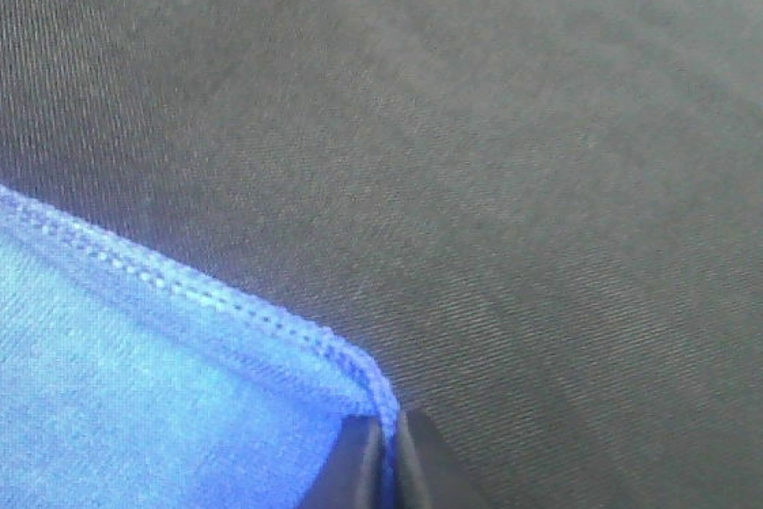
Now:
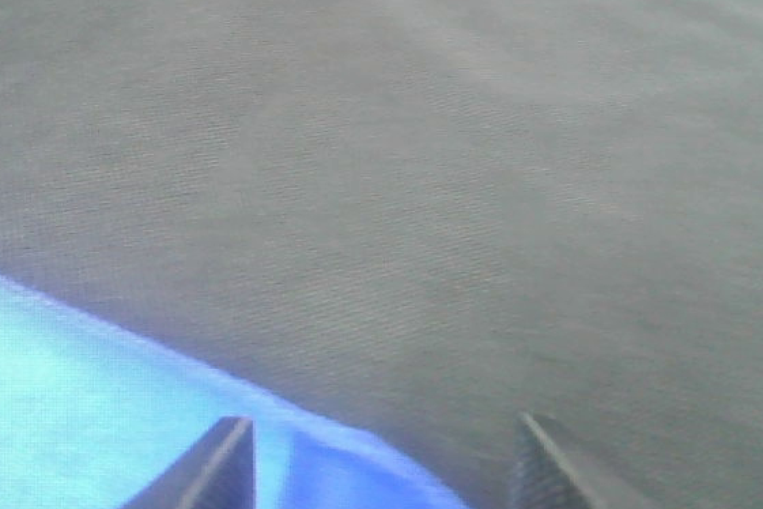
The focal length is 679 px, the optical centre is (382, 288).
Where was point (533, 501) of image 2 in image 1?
on the gripper
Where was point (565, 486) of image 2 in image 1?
on the gripper
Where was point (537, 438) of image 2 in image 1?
on the gripper
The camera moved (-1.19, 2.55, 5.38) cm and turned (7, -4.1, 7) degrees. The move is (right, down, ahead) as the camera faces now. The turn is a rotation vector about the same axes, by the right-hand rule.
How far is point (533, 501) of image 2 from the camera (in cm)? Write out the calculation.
Same point in image 1: it moves with the camera, so can't triangulate
Estimated depth ≈ 10.8 cm
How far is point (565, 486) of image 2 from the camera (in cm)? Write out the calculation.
Same point in image 1: it moves with the camera, so can't triangulate
Estimated depth ≈ 9.4 cm
